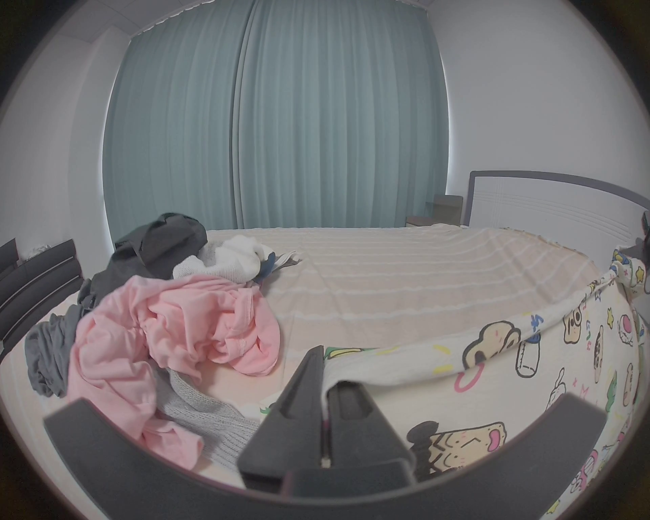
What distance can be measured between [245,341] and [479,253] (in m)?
0.776

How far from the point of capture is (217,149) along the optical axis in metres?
1.018

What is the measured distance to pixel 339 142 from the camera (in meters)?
1.107

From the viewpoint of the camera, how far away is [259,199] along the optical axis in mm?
1196

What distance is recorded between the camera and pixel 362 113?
103.9 cm

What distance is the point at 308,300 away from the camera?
1.035ft

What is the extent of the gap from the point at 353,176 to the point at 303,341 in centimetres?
124.5

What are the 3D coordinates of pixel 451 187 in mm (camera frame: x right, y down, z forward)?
(1086, -616, 1227)

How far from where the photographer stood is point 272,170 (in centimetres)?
113.5

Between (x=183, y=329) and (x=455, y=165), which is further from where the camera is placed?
(x=455, y=165)

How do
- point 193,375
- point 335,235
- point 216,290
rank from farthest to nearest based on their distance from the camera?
1. point 335,235
2. point 216,290
3. point 193,375

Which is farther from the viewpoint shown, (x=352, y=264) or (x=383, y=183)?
(x=383, y=183)

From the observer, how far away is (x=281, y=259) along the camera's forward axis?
471mm

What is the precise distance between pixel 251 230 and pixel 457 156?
65.68 inches

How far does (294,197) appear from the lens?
121.9 cm

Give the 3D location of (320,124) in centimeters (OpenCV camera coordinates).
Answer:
(-2.7, -95.8, 105.0)

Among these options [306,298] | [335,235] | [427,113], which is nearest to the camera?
[306,298]

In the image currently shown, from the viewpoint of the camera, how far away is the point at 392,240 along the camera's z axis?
75.0 centimetres

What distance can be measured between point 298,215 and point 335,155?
1.686 ft

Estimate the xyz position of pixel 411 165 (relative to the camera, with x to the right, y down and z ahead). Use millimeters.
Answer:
(727, -788, 1260)

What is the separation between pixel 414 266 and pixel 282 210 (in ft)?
3.408

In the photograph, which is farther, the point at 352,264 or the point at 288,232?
the point at 288,232

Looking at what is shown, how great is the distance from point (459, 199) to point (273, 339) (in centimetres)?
154.5
